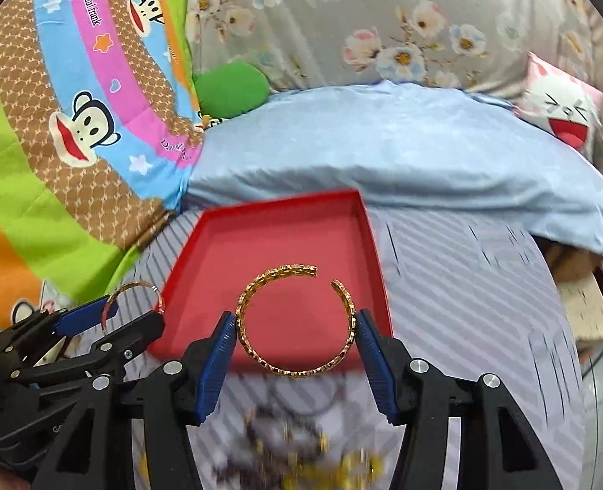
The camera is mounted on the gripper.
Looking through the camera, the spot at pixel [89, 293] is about 0.348 m away.
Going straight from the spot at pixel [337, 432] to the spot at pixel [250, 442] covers 0.077 m.
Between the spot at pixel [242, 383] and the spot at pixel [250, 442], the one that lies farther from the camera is the spot at pixel [242, 383].
